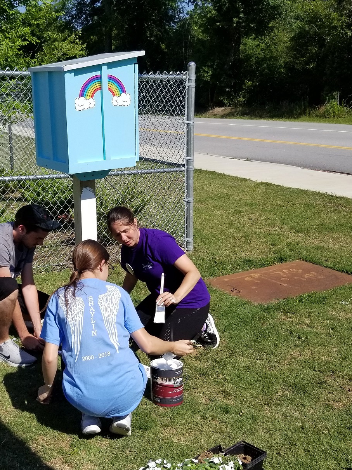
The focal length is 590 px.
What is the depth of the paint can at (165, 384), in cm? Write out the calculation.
Endpoints: (170, 355), (172, 406)
Actual span ≈ 30.7 cm
Apparent span = √((172 - 170)² + (406 - 355)²) = 51 px
Distance from the camera = focal length × actual span / apparent span = 590 × 30.7 / 51 = 355.2 cm
